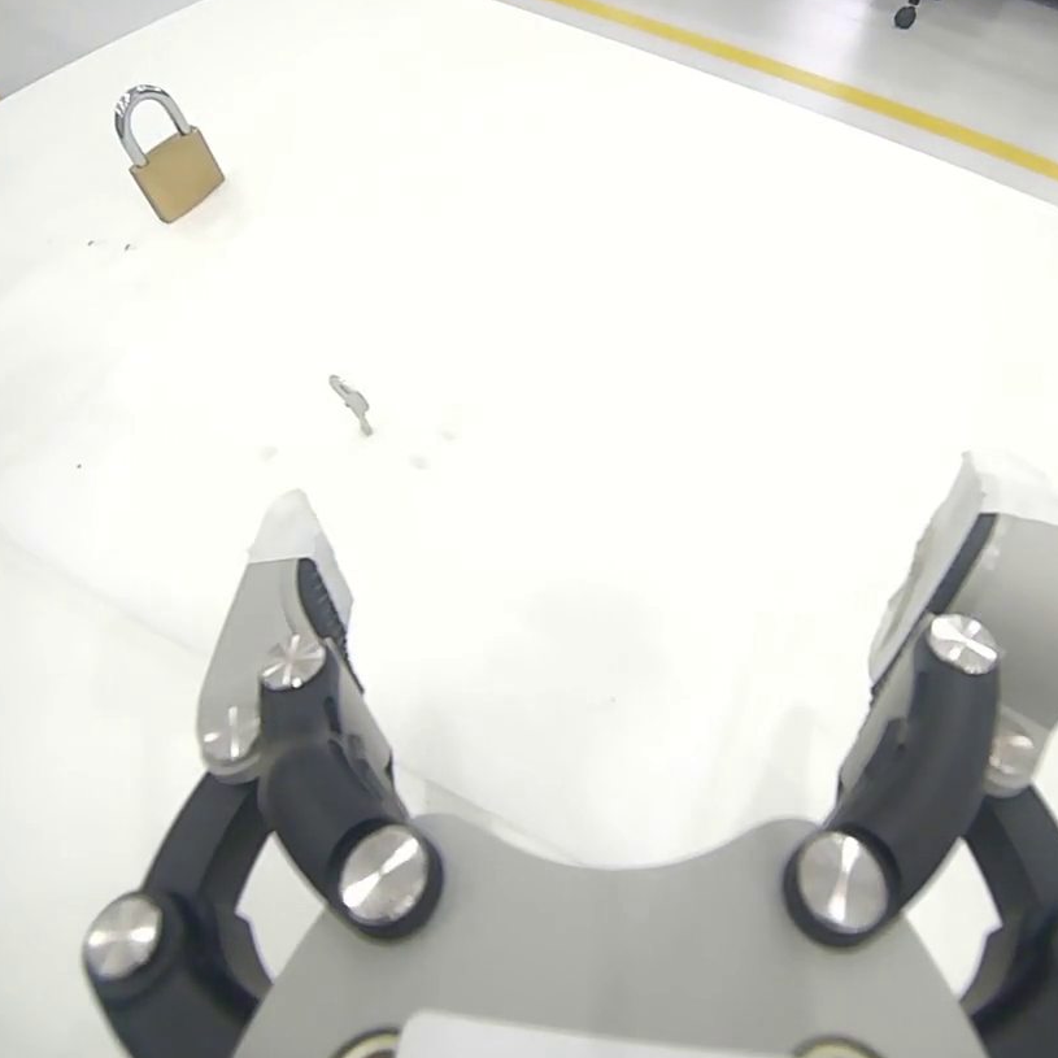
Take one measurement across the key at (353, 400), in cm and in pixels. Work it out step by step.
Actual span ≈ 2.8 cm
Edges: (336, 374), (373, 429)
Apparent span = √((373 − 336)² + (429 − 374)²) = 66 px
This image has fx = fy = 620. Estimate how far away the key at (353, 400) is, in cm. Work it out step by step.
Distance = focal length × actual span ÷ apparent span = 620 × 2.8 ÷ 66 = 26.3 cm
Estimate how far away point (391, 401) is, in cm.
28.1
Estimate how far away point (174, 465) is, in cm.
26.1
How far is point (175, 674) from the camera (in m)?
0.216
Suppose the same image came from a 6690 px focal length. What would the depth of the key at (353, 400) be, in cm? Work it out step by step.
Distance = focal length × actual span ÷ apparent span = 6690 × 2.8 ÷ 66 = 283.8 cm
